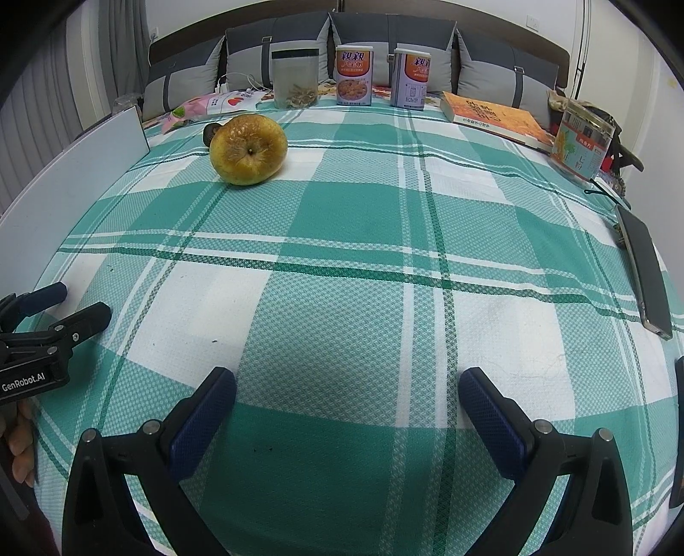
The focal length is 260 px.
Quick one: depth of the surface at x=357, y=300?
135 mm
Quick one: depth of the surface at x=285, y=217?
177 mm
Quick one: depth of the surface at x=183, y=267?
150 mm
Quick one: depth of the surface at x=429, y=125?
323 mm
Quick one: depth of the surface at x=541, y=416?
94 mm
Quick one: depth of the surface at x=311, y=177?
212 mm
